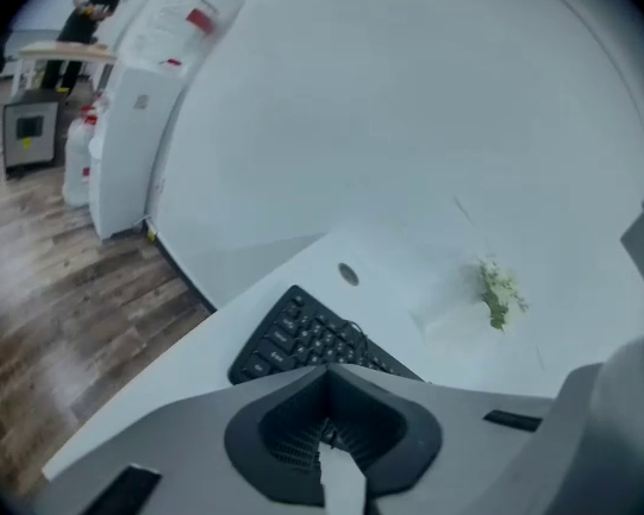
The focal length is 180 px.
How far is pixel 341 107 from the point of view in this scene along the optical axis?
16.53 inches

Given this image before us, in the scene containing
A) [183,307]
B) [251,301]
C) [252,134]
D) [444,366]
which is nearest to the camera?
[251,301]

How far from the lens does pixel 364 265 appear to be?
1.717 ft

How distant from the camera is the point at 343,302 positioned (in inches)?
13.23

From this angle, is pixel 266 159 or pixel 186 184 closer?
pixel 266 159

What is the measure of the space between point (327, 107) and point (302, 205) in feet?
0.966

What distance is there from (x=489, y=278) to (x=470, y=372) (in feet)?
1.578

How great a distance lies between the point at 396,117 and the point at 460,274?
0.472 metres

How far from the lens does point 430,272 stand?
47.3 cm

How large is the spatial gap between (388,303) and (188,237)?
2.998ft

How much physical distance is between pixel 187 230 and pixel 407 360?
1004 mm

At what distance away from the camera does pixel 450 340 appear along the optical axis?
512 mm

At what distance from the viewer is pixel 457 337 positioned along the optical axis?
0.499 meters

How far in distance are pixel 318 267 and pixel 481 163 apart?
0.500m

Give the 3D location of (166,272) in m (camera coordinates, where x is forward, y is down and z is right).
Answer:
(0.851, 0.074, -0.893)

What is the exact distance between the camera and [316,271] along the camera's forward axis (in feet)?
1.141

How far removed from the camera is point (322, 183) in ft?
1.651

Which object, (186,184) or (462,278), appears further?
(186,184)

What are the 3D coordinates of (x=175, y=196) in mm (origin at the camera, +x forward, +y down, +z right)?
(725, -303, -708)

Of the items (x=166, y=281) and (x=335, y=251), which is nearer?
(x=335, y=251)

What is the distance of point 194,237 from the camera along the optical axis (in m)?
0.750

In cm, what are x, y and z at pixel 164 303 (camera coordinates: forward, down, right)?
(74.7, 22.5, -81.5)

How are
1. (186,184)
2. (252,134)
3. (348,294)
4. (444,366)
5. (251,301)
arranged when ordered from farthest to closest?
(186,184), (252,134), (444,366), (348,294), (251,301)
